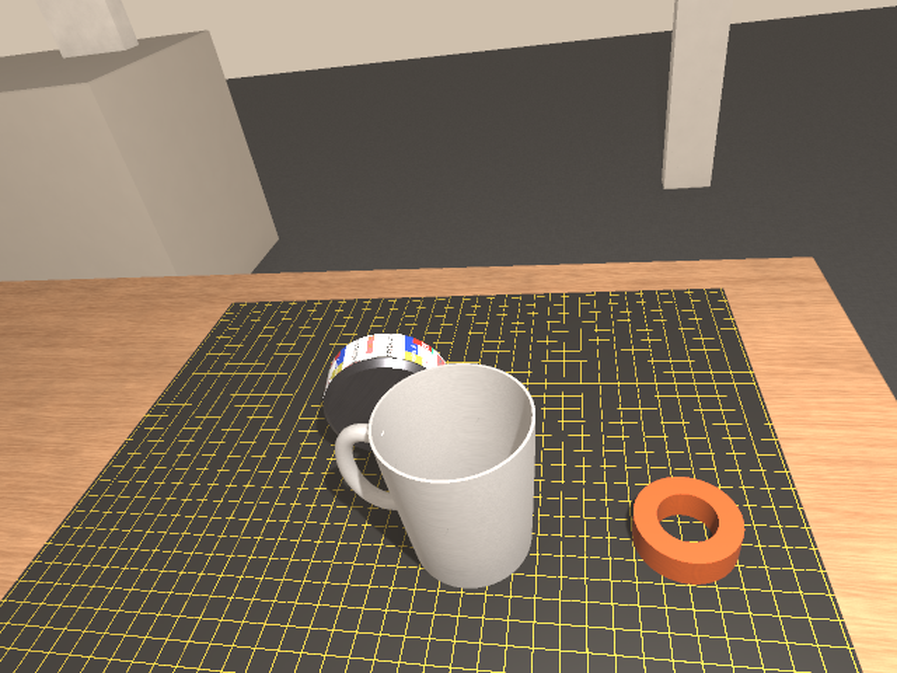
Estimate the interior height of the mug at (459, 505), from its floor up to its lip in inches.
3.5 in
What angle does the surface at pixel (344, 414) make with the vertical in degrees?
0°
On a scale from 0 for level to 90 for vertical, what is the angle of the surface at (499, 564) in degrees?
85°
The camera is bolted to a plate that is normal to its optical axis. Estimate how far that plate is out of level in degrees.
54°
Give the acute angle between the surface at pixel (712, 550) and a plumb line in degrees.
90°
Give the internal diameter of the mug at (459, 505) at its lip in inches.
3.2 in
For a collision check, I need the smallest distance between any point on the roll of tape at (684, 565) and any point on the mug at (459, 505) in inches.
2.2 in
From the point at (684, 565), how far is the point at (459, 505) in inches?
5.0 in
